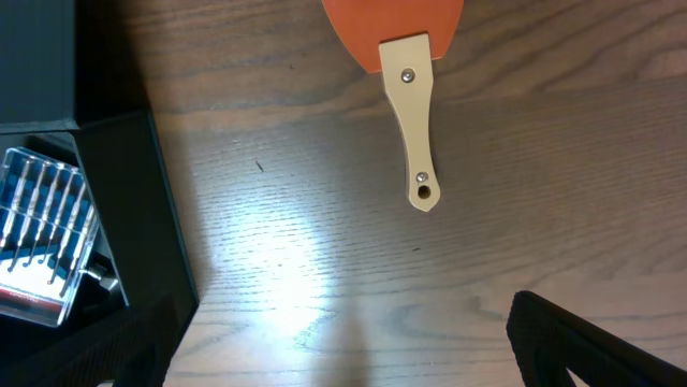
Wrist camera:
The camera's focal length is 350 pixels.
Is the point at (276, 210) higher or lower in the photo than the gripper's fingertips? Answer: higher
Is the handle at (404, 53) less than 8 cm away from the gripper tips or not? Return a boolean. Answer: false
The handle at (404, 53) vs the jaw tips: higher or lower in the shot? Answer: higher
